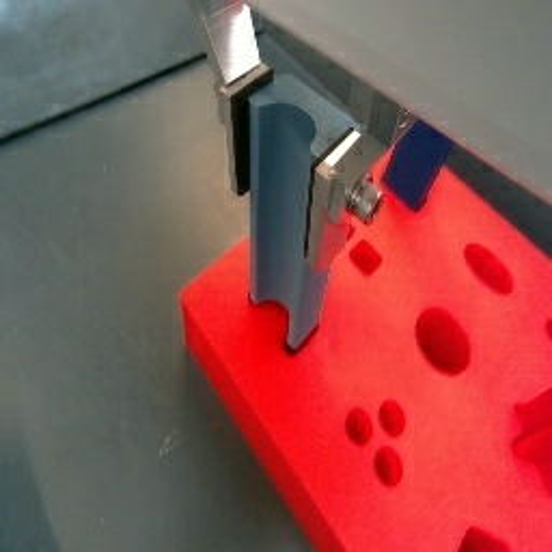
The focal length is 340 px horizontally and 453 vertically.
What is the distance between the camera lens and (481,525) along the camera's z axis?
0.167m

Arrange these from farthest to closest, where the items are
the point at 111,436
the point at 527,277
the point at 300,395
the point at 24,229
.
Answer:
1. the point at 24,229
2. the point at 527,277
3. the point at 111,436
4. the point at 300,395

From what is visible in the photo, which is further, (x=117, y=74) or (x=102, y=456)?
(x=117, y=74)

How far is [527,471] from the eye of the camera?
182 millimetres

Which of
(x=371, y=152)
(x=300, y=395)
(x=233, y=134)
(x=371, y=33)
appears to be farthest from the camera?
(x=300, y=395)

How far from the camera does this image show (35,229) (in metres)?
0.269

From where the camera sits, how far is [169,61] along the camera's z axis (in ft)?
1.241

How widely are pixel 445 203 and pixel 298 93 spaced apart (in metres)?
0.188

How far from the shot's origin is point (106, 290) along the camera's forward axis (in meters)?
0.254

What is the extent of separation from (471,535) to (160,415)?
0.604 ft

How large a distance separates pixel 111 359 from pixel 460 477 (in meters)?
0.221

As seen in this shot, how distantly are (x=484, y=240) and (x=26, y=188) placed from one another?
14.78 inches

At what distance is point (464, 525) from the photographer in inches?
6.54

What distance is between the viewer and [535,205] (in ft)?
0.970

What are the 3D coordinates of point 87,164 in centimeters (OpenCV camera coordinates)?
(-16.7, -7.6, 30.5)

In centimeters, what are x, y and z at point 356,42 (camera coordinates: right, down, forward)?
(1.9, -3.7, 7.1)

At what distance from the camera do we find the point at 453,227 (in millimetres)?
258

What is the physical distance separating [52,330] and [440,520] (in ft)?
0.837

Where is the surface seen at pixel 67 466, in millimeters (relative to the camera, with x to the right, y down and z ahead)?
(-121, 86, 200)

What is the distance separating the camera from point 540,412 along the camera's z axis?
17.9 centimetres

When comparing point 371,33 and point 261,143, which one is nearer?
point 371,33

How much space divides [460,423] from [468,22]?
18.0cm

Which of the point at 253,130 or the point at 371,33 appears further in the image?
the point at 253,130
